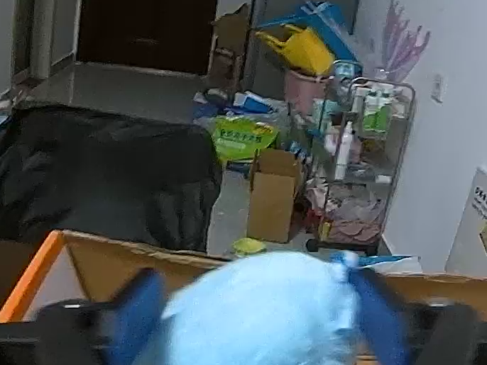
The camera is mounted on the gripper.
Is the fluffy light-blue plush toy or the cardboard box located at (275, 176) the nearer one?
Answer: The fluffy light-blue plush toy.
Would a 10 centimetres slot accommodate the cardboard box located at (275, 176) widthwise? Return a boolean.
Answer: False
